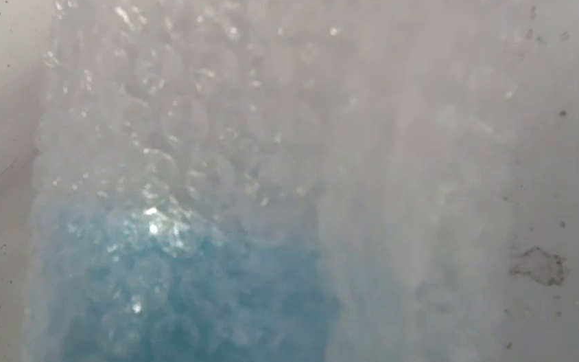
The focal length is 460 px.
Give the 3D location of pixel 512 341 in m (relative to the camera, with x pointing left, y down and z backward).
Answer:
(-0.059, 0.041, -0.142)

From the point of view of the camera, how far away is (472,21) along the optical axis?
15.7 cm

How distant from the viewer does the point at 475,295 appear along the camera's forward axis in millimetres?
145

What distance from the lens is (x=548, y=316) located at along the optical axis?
14.0 centimetres

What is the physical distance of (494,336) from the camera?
0.14 metres

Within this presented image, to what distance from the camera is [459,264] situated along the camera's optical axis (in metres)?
0.15

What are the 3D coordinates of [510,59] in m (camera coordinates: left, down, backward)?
(-0.063, -0.033, -0.152)

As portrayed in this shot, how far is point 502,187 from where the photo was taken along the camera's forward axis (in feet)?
0.48

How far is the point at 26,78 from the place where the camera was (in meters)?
0.21

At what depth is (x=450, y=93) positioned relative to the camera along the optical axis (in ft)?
0.51

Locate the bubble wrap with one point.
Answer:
(188, 34)

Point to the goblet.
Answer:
[174,340]
